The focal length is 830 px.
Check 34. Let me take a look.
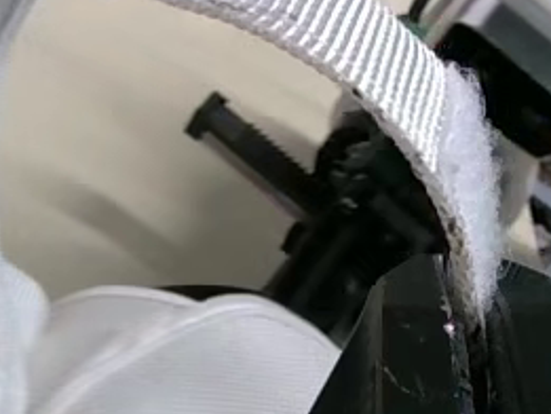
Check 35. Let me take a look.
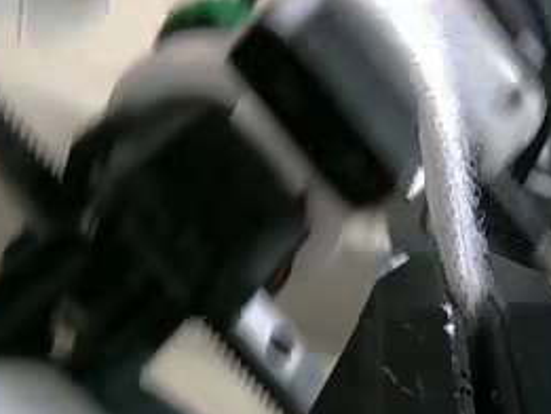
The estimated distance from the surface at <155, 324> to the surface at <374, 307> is 0.10 m.
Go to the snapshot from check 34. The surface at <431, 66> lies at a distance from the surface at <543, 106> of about 0.11 m.
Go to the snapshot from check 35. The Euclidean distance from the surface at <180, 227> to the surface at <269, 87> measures 0.03 m.
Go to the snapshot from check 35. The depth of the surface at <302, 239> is 0.18 m.
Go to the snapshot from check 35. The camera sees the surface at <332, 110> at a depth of 0.15 m.
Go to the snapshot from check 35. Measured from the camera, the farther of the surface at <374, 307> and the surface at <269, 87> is the surface at <269, 87>.
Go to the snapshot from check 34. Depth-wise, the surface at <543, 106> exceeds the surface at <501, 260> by 0.10 m.
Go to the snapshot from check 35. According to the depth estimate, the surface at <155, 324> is 0.17 m from the camera.
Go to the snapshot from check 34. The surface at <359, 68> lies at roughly 0.07 m from the camera.
